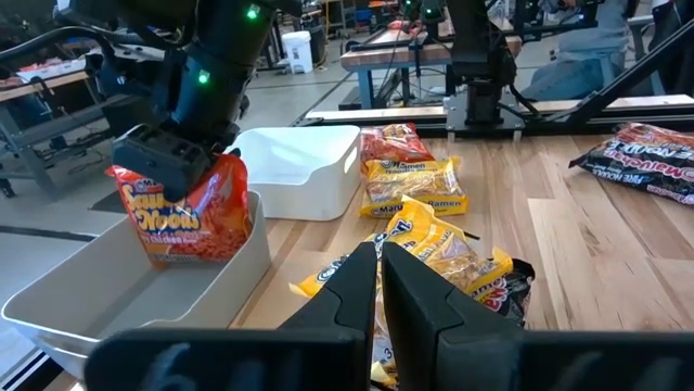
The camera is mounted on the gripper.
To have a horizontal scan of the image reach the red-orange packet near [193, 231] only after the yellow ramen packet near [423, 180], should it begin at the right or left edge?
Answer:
right
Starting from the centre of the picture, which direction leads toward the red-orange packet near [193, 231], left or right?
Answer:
left
